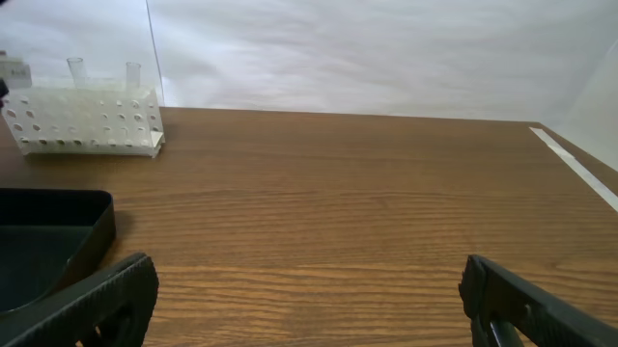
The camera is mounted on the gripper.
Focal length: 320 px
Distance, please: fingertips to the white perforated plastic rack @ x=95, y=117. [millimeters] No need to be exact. 431 mm.
